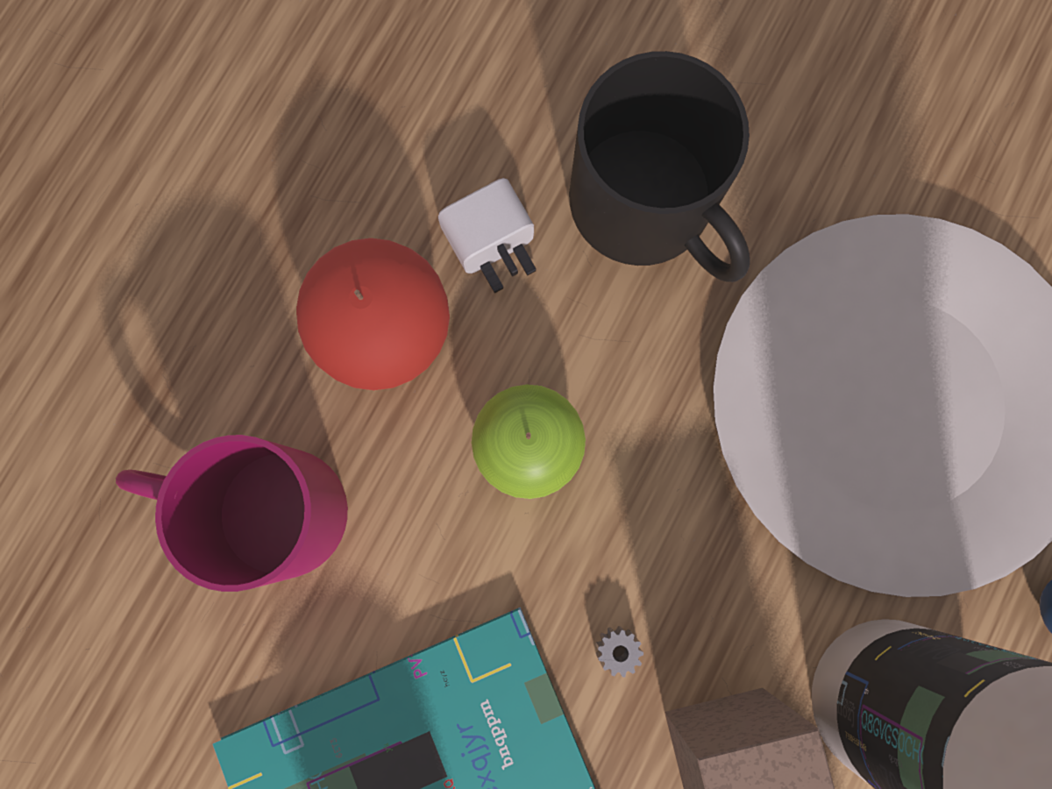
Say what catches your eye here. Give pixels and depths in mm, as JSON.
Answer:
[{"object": "gear", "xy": [626, 657], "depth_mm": 474}, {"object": "plate", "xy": [894, 404], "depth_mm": 504}]

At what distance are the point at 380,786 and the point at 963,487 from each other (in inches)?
14.37

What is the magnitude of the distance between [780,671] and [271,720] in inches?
11.08

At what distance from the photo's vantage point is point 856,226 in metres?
0.51

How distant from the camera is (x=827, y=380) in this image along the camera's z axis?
0.51m

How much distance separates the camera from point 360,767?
468mm

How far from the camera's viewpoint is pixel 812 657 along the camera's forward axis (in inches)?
19.22

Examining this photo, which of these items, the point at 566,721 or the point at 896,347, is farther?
the point at 896,347

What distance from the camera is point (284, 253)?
52.1 cm

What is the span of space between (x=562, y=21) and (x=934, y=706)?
42.9cm

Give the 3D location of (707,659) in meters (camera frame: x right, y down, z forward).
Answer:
(0.101, 0.149, 0.488)

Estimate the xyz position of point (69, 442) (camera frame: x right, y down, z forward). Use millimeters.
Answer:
(-265, 28, 506)

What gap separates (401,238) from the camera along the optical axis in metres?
0.52

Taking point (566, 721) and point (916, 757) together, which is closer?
point (916, 757)

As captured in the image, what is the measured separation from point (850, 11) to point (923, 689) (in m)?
0.40

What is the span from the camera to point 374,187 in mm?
527

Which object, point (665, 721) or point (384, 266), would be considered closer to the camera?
point (384, 266)

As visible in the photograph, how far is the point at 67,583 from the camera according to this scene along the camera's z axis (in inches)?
19.47
